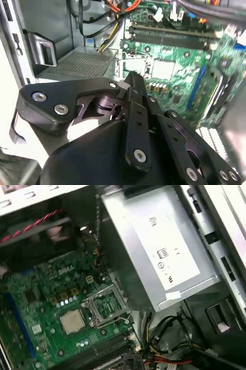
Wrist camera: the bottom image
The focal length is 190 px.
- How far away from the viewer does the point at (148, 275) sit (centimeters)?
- 17.6cm
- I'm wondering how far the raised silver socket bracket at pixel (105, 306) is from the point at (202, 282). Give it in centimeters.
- 17.8cm
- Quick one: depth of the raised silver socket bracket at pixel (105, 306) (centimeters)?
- 31.5cm
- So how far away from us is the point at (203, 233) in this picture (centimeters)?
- 18.1cm
